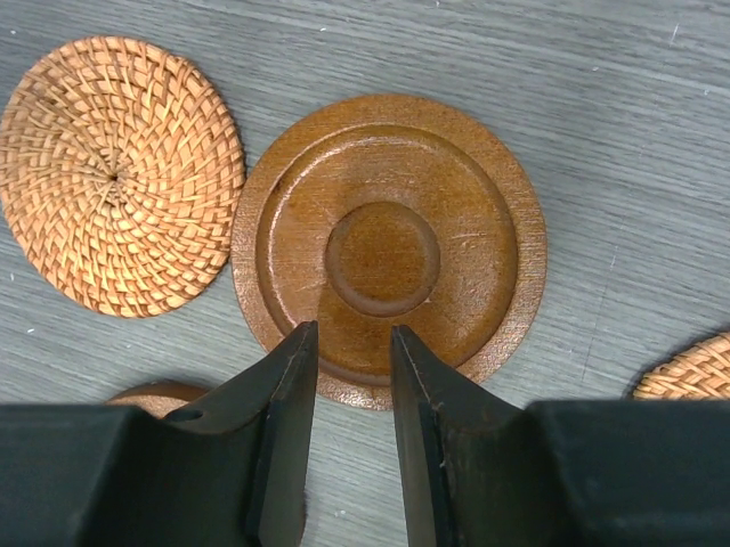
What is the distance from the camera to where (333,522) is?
187 millimetres

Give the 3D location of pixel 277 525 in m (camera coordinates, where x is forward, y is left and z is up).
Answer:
(0.077, 0.014, -0.043)

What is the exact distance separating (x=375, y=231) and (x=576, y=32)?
0.090 m

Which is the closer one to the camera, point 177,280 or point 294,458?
point 294,458

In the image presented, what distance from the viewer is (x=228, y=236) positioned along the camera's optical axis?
0.168 m

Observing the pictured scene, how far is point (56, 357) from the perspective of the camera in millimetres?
196

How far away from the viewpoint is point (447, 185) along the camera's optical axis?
0.148 meters

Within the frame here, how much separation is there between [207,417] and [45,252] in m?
0.156

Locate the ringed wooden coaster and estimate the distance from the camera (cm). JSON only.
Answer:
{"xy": [388, 239], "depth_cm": 15.7}

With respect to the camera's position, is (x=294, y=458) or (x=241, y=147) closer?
(x=294, y=458)

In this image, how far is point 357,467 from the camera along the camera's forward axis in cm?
18.0

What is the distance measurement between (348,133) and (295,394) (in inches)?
3.61

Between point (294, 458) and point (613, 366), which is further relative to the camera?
point (613, 366)

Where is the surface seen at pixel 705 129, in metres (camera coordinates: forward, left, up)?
(0.140, -0.109, 0.047)

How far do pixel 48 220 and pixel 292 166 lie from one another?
0.106 m

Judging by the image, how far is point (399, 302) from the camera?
0.523ft

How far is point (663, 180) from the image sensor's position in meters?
0.144

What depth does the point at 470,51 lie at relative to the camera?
0.148 meters
